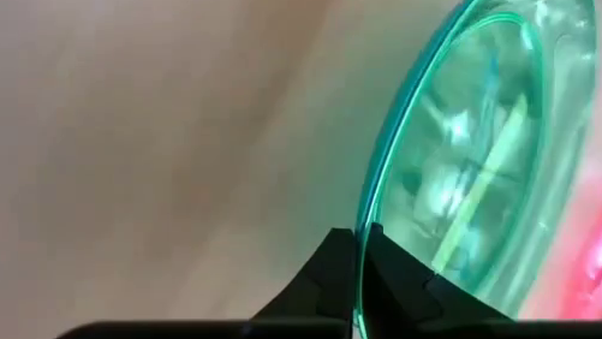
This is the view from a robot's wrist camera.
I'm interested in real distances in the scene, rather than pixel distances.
Compute the norm of the vector from pixel [586, 278] to pixel [123, 293].

The distance is about 30.0 cm.

Distance of pixel [506, 186] from the lens?

Approximately 17.1 cm.

Checking: how far is pixel [475, 101] from my camera right now?

15.3 cm, roughly.

